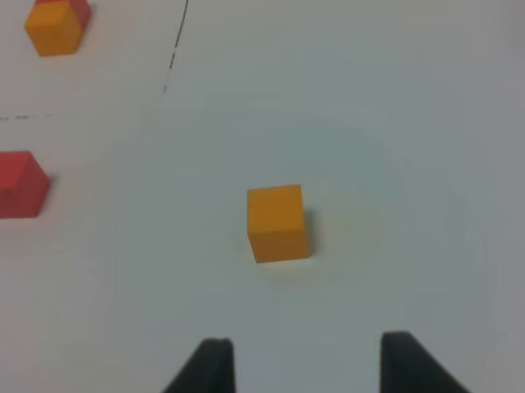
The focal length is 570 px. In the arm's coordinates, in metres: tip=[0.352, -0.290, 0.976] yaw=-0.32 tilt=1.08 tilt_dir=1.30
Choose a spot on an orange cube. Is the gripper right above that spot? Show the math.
Orange cube: pixel (279, 222)
Spot straight below the gripper: below the image
Error right in the image ≈ -0.023 m
Error up in the image ≈ 0.195 m
Image right, in the arm's axes = (cos(yaw), sin(yaw)) = (cos(-0.32), sin(-0.32)) = (0.949, -0.315)
Image up, in the arm's axes = (-sin(yaw), cos(yaw)) = (0.315, 0.949)
Move = error right × image right + error up × image up = -0.023 × (0.949, -0.315) + 0.195 × (0.315, 0.949) = (0.040, 0.192) m
Target = tip + move = (0.352, -0.290) + (0.040, 0.192) = (0.392, -0.098) m
Distance to move = √(0.040² + 0.192²) = 0.196 m
Lined up (within 0.02 m)? 0.196 ≥ 0.02, so no
